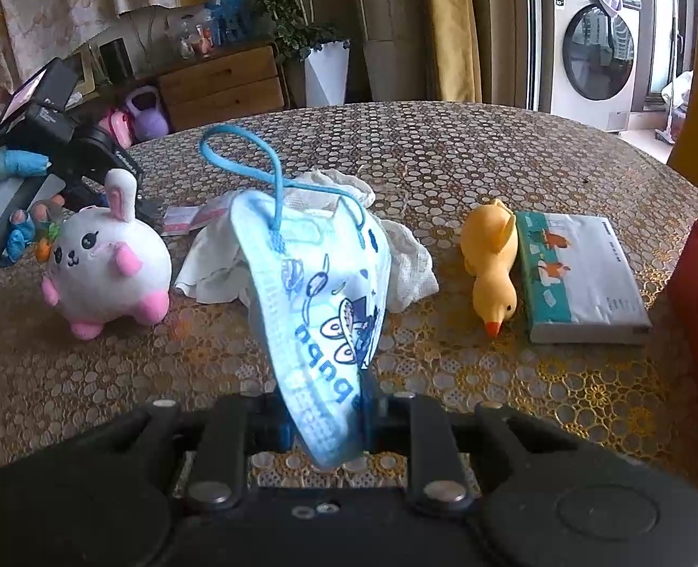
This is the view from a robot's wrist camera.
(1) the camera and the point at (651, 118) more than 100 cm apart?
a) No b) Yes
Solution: b
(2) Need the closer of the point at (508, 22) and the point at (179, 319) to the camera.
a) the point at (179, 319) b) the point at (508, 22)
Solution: a
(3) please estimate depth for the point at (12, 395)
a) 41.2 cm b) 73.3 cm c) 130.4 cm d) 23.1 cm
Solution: d
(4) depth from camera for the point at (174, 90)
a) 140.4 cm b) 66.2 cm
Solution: a
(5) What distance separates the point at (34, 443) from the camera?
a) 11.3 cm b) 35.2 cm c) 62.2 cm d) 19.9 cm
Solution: d
